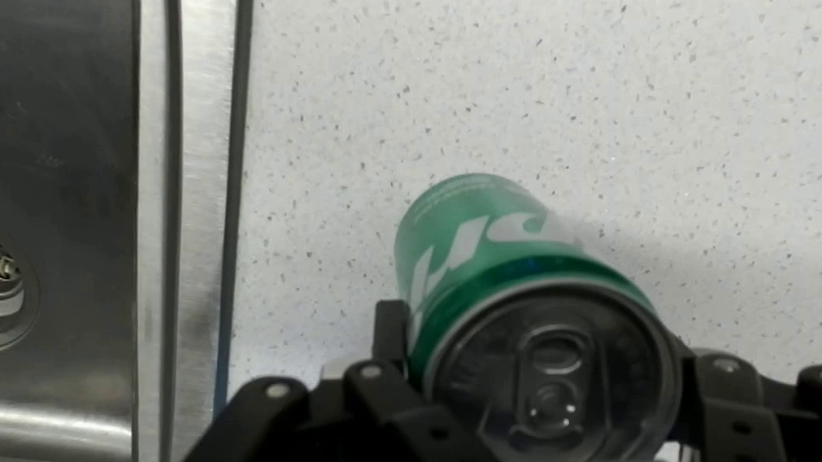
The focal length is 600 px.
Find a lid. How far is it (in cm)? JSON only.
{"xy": [557, 377], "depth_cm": 12.5}
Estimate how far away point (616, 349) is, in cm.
12.6
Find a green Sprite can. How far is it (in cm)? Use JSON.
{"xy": [542, 347], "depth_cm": 12.4}
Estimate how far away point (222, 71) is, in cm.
26.0
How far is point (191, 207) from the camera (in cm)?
28.2
